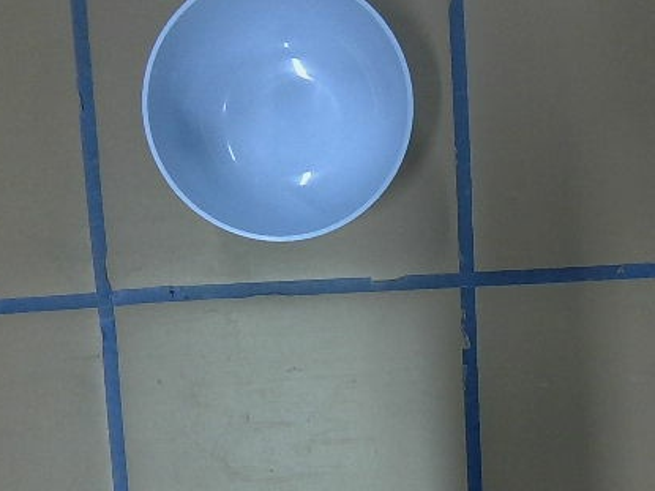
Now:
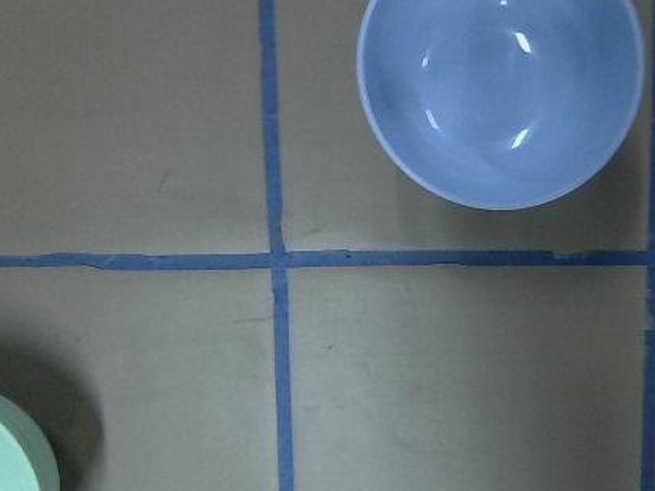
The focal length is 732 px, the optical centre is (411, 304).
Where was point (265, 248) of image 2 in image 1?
[92, 288]
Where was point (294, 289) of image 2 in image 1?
[121, 326]
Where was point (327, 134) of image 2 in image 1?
[144, 177]
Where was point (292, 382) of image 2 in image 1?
[125, 417]
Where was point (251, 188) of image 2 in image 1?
[75, 231]
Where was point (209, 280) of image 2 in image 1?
[38, 321]
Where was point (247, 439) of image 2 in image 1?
[83, 475]
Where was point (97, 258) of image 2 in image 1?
out of view
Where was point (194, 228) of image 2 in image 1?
[22, 271]
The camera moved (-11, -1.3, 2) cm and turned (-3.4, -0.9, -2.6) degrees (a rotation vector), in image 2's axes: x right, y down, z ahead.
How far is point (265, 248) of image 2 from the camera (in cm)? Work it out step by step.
Match in image 1: (92, 288)
Lens distortion: small
Corrected for the turn = (92, 288) rotated by (3.4, 0.9, 2.6) degrees = (106, 231)
Shift in x = 106 − 265 = -159 px
Pixels from centre = 106 − 411 = -305 px
Depth = (focal length × move right − pixels from centre × move ahead) ÷ shift = (732 × (-11) − (-305) × 2) ÷ (-159) = (-8052 − (-610)) ÷ (-159) = -7442 ÷ (-159) = 46.8 cm
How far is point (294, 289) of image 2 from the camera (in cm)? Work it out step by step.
Match in image 1: (121, 326)
Lens distortion: small
Corrected for the turn = (121, 326) rotated by (3.4, 0.9, 2.6) degrees = (134, 270)
Shift in x = 134 − 294 = -160 px
Pixels from centre = 134 − 411 = -277 px
Depth = (focal length × move right − pixels from centre × move ahead) ÷ shift = (732 × (-11) − (-277) × 2) ÷ (-160) = (-8052 − (-554)) ÷ (-160) = -7498 ÷ (-160) = 46.9 cm
